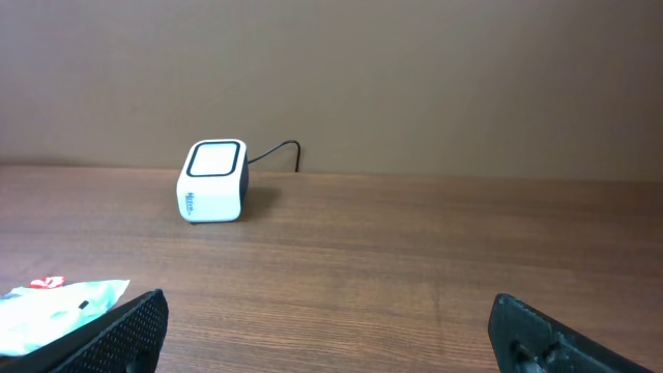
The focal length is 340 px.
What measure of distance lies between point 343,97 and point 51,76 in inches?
21.60

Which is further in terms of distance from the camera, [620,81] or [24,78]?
[24,78]

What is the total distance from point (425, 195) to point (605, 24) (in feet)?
1.16

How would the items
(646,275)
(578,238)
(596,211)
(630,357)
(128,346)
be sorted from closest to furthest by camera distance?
(128,346) < (630,357) < (646,275) < (578,238) < (596,211)

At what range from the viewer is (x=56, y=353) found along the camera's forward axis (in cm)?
6.0

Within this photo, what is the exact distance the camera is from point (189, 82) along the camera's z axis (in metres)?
0.59

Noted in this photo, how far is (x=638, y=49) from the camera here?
1.613ft

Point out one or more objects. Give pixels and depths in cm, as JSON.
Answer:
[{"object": "small white box", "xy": [214, 181], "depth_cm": 47.1}]

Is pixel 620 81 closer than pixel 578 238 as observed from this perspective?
No

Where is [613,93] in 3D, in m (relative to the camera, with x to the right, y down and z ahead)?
(0.449, -0.144, 0.523)

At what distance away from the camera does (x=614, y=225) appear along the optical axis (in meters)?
0.46

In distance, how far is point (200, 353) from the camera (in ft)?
0.96

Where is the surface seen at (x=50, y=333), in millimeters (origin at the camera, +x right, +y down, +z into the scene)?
(-231, 123, 276)

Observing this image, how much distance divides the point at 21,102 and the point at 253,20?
0.51m

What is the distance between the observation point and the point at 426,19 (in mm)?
507

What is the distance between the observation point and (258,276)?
382 mm

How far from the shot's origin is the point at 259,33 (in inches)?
21.46

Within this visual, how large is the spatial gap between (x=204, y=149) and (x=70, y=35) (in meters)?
0.34
